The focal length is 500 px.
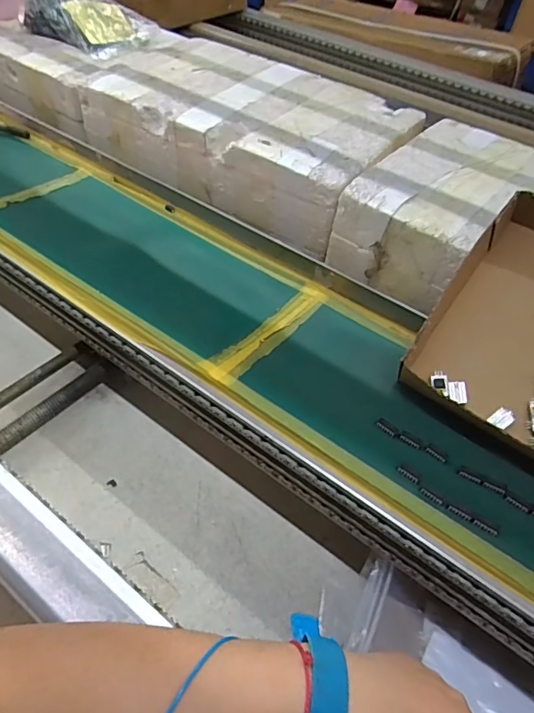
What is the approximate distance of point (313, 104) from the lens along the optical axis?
0.755 meters

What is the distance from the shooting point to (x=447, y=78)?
45.72 inches

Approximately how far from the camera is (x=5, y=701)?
9.09 inches

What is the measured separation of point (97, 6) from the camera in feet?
2.918

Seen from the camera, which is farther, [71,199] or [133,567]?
[71,199]

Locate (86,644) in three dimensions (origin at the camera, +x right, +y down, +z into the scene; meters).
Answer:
(-0.092, 0.147, 0.257)

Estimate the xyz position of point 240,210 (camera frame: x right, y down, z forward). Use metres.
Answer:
(-0.039, -0.208, 0.713)

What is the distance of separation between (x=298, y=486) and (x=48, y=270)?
0.343 m

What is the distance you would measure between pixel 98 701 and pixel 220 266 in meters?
0.431

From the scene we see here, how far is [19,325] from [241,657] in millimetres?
511

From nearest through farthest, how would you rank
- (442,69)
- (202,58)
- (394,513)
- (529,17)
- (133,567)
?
1. (394,513)
2. (133,567)
3. (202,58)
4. (442,69)
5. (529,17)

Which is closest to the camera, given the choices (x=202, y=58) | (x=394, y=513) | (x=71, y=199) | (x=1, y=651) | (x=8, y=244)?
(x=1, y=651)

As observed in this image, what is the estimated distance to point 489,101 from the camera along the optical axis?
3.682ft

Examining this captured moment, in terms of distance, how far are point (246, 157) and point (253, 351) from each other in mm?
310

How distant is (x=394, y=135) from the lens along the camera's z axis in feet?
2.297

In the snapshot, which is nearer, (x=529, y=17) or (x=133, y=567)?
(x=133, y=567)

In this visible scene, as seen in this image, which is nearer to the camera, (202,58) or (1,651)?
(1,651)

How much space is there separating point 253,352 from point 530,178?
436 mm

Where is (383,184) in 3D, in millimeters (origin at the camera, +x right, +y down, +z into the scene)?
(140, -208, 606)

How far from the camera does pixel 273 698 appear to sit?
0.253 m

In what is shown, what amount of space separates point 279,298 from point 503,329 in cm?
22.8

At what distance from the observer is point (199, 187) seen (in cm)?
74.1

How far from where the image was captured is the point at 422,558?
1.236 feet
